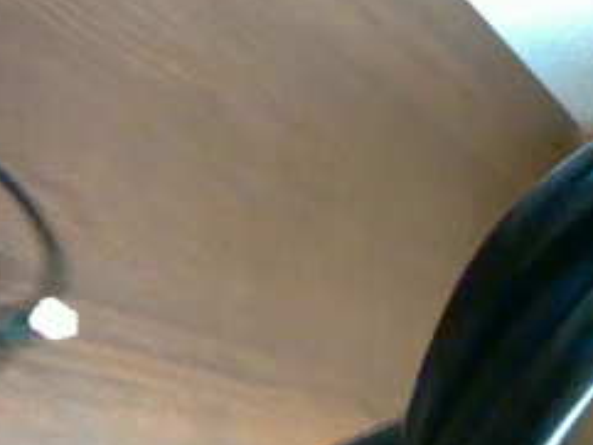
Of pixel 109,109 and pixel 554,109, the one sitting further away is pixel 554,109.
The camera depth at pixel 168,247 is 19 inches.
Behind pixel 185,55, at a greater camera distance, sits pixel 402,244, by 7 inches.
